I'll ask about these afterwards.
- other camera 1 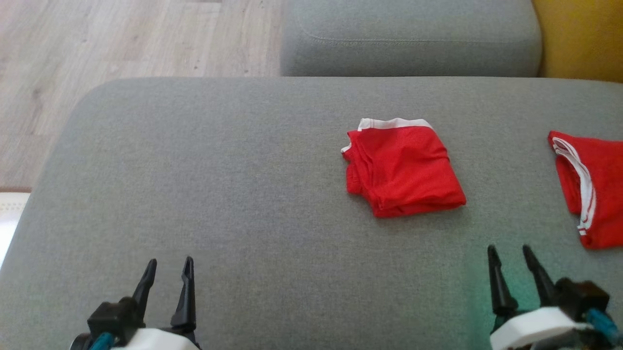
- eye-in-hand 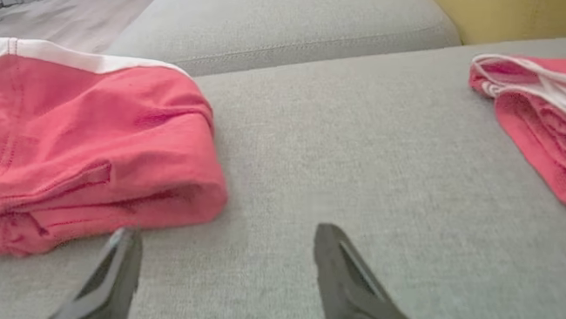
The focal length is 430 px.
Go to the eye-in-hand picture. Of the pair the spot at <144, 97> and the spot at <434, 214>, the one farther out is the spot at <144, 97>.
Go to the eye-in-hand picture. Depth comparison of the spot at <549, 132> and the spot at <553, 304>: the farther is the spot at <549, 132>.
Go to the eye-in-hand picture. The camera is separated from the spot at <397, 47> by 0.639 m.
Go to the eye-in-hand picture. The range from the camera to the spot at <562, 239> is 0.205 m.
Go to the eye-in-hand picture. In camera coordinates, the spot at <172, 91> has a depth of 0.280 m.
